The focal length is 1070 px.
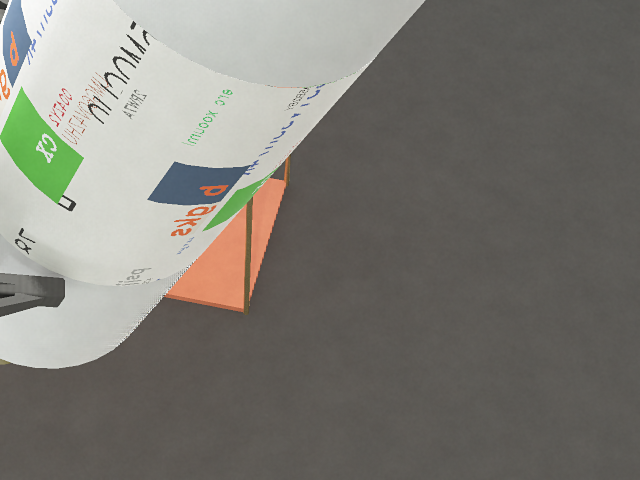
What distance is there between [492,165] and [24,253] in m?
1.69

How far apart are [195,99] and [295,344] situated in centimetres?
140.6

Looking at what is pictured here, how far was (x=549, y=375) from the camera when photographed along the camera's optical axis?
1629 millimetres

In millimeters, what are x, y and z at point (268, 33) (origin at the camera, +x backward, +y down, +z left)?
(-223, -43, 11)

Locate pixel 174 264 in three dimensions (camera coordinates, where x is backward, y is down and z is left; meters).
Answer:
(-0.330, 0.008, 0.045)

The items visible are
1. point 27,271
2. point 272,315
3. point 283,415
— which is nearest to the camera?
point 27,271

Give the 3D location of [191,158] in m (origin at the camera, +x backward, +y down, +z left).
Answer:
(-0.265, -0.020, 0.032)

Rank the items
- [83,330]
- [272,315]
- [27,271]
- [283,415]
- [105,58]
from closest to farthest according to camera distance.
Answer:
[105,58] < [27,271] < [83,330] < [283,415] < [272,315]

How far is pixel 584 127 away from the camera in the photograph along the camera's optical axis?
204.9 centimetres

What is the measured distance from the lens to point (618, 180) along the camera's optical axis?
76.78 inches

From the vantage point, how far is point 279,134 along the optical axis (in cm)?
26.6

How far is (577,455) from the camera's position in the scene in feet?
5.03

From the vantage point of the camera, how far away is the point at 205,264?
1725 mm

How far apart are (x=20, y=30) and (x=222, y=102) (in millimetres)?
61

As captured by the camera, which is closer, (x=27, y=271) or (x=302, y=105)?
(x=302, y=105)

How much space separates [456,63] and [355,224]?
0.52 metres

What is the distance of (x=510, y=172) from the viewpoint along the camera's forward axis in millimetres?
1945

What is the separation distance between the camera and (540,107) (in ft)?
6.83

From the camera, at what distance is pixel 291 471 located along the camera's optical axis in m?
1.48

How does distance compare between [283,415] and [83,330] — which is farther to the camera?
[283,415]

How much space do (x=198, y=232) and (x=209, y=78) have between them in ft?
0.27

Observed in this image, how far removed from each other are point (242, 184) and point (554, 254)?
62.07 inches
